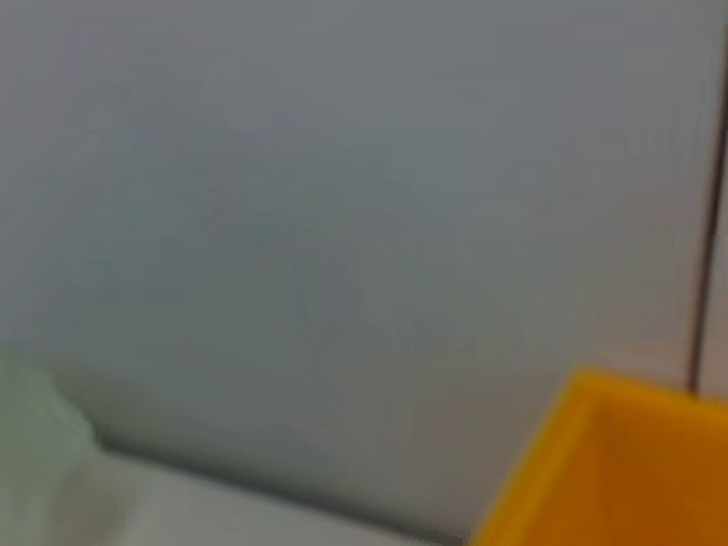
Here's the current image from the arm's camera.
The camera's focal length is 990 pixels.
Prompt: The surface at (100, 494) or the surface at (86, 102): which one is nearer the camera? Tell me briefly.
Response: The surface at (86, 102) is closer.

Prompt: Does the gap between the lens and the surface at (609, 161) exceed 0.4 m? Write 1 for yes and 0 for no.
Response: 0

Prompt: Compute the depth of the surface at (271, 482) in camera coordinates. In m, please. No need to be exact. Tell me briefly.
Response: 0.50 m.

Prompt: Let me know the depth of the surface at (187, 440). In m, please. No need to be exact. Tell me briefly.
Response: The depth is 0.50 m.

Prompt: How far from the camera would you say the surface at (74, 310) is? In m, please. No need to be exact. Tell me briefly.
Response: Estimated at 0.48 m.

